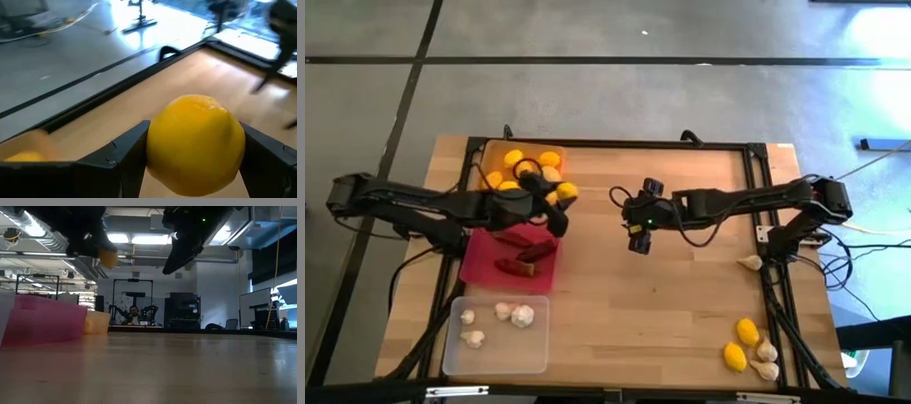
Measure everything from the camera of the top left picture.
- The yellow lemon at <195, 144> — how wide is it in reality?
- 46 mm
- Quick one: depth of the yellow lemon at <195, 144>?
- 75 mm
